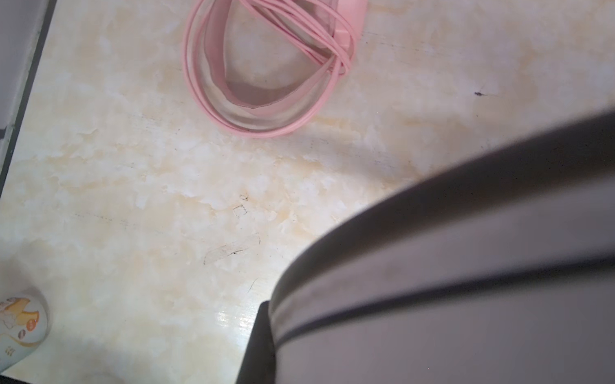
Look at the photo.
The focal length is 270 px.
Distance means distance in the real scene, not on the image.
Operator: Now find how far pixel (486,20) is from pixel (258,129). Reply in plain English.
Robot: Just about 29.8 cm.
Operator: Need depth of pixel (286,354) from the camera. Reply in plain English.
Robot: About 7.5 cm.
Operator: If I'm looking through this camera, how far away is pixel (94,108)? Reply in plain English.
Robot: Looks like 30.1 cm.
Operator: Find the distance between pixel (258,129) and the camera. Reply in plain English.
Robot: About 31.6 cm from the camera.
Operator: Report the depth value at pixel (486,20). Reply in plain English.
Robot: Around 33.1 cm.
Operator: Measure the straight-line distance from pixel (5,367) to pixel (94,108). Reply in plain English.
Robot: Straight line: 26.3 cm.
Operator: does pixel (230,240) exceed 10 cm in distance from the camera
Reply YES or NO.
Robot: YES
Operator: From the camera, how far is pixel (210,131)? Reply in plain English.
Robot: Close to 31.1 cm.
